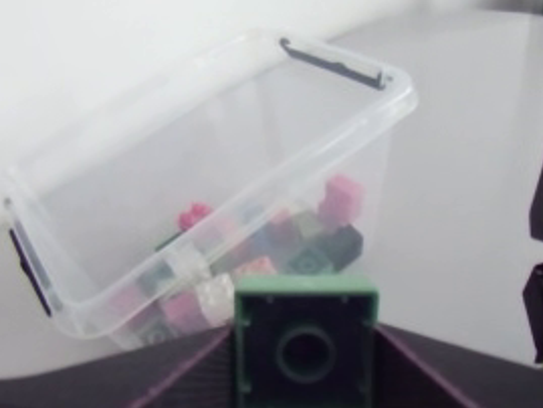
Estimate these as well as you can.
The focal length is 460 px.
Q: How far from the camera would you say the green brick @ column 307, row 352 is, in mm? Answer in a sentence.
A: The camera is separated from the green brick @ column 307, row 352 by 97 mm.
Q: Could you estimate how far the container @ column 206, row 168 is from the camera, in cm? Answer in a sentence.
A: The range from the camera to the container @ column 206, row 168 is 44.2 cm.
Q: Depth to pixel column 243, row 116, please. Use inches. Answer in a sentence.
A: The estimated depth of pixel column 243, row 116 from the camera is 17.5 in.
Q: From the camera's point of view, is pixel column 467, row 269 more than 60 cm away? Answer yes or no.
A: no
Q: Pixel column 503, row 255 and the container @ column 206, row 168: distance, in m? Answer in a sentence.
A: The real-world distance between pixel column 503, row 255 and the container @ column 206, row 168 is approximately 0.300 m.
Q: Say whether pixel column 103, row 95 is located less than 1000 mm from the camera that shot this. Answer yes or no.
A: yes
